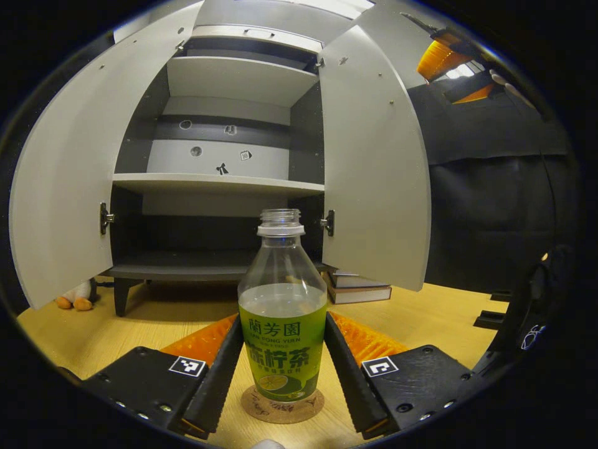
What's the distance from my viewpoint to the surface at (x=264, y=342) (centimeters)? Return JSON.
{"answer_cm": 9.8}
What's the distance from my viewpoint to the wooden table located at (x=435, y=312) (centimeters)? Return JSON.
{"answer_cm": 38.0}
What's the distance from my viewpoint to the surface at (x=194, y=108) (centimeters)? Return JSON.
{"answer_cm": 50.0}
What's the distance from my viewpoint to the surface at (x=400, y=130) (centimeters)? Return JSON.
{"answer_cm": 25.1}
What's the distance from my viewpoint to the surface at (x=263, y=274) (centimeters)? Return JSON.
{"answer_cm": 11.1}
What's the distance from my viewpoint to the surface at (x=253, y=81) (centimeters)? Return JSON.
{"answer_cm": 47.3}
